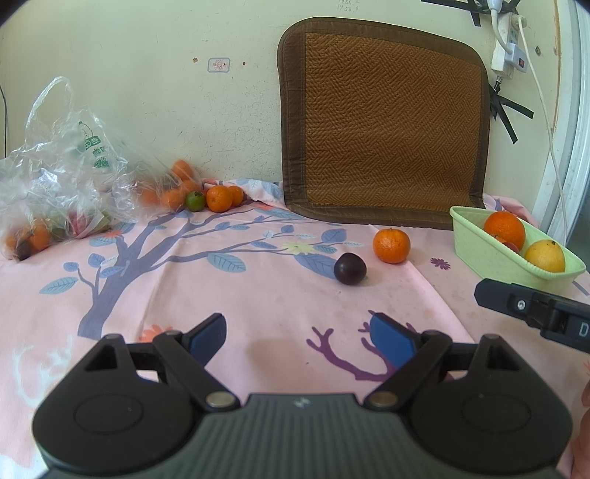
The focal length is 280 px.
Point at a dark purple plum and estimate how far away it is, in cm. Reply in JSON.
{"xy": [349, 268], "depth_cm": 22.9}
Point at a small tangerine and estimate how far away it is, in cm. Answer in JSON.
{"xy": [391, 245], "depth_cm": 26.4}
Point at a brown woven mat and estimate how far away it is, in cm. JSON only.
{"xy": [384, 125], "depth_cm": 39.1}
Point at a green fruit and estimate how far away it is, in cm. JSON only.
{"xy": [194, 201], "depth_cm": 35.2}
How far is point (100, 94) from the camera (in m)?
0.312
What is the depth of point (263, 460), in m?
0.038
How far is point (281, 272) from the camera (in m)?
0.245
